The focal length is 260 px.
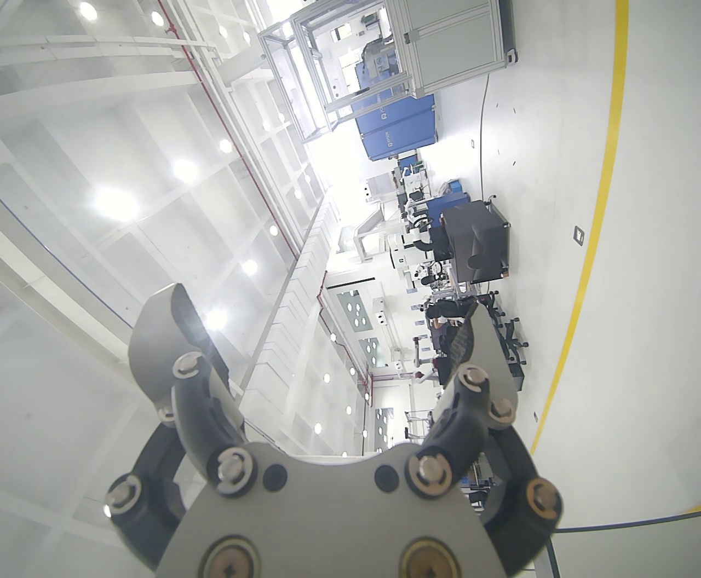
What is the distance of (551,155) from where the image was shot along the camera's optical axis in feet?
5.353

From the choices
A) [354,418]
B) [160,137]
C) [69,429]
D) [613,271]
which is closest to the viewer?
[613,271]

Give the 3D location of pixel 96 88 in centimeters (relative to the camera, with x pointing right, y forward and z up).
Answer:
(-283.9, 278.9, 239.9)

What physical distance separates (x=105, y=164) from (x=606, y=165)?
4888 mm

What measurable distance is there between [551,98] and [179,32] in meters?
6.373

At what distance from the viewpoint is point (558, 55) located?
49.24 inches

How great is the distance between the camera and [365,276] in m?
6.556

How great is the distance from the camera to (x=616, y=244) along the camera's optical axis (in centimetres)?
119.7

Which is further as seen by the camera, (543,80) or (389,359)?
(389,359)

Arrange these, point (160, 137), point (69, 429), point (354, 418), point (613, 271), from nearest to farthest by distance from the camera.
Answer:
1. point (613, 271)
2. point (69, 429)
3. point (160, 137)
4. point (354, 418)

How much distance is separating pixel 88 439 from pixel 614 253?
442.4cm

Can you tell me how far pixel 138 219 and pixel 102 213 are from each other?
0.467 m

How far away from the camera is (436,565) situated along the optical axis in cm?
5.4

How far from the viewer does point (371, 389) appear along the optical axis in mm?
8038

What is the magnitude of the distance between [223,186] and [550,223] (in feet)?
17.426

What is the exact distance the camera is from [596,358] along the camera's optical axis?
5.102 ft

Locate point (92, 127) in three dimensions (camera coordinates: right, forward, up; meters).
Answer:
(-3.178, 3.129, 2.133)

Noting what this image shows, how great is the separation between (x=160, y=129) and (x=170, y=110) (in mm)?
591

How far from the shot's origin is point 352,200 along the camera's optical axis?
7.308 m

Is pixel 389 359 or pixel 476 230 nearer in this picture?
pixel 476 230

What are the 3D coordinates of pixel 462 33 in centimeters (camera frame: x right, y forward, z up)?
(84.6, 162.7, 174.0)

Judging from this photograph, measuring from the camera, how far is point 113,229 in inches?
120.41
